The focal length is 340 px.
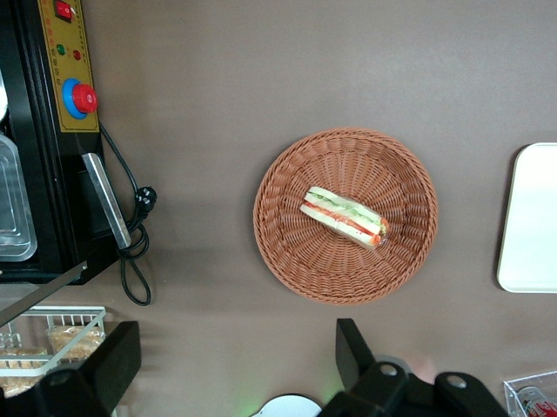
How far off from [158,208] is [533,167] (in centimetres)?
64.7

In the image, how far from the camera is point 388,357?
657 millimetres

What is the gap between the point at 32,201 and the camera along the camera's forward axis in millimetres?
451

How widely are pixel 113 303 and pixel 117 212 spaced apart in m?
0.239

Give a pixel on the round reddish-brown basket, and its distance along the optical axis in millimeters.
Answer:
(287, 252), 595 millimeters

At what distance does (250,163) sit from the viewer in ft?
1.909

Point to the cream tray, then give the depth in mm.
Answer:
(532, 217), 579 mm

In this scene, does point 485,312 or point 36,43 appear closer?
point 36,43

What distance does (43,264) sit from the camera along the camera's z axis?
1.545 feet

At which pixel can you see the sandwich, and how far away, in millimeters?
[342, 215], 505 millimeters

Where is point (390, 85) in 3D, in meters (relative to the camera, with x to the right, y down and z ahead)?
(0.176, -0.206, 0.542)

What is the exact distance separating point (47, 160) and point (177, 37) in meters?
0.273

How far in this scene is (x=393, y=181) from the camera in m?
0.564

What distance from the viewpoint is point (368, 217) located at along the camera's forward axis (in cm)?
47.8

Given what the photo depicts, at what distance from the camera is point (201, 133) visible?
0.574 m

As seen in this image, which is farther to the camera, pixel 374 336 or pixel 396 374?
pixel 374 336

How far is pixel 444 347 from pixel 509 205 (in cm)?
29.4

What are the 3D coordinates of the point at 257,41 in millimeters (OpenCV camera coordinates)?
(-38, -274, 536)

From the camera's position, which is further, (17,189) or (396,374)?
(17,189)

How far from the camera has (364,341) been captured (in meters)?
0.128
